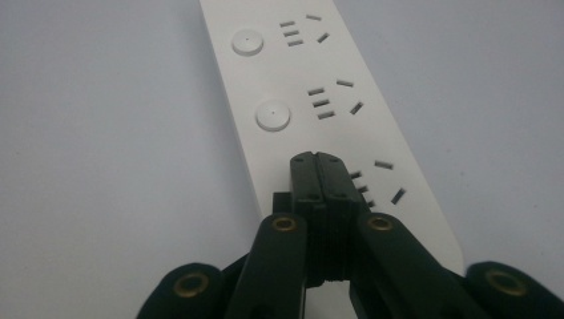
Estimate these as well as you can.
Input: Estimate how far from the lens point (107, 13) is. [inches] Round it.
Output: About 7 in.
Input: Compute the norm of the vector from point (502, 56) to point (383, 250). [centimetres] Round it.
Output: 19 cm or so.
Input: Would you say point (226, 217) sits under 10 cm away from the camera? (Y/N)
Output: N
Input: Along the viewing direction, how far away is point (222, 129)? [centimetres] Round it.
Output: 16 cm, roughly.
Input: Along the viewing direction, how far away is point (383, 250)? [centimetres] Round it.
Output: I'd estimate 6 cm.
